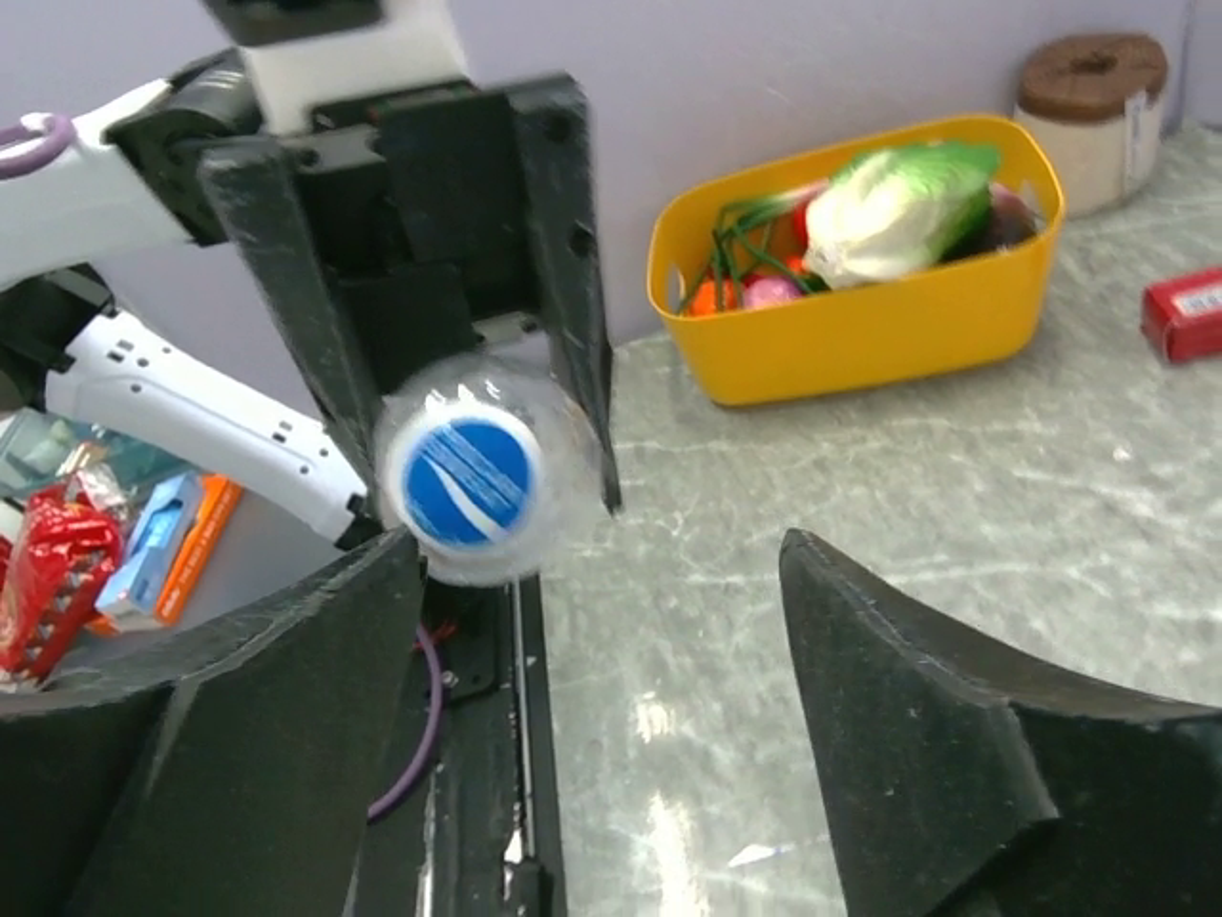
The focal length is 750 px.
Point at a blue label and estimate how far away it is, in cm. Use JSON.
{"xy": [468, 488], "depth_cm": 14.6}
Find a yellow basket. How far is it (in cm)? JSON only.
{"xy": [965, 314], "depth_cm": 54.7}
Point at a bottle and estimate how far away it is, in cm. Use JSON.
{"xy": [489, 457], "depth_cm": 14.7}
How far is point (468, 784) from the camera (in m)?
0.51
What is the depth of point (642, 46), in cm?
63.0
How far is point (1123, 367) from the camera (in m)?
0.56
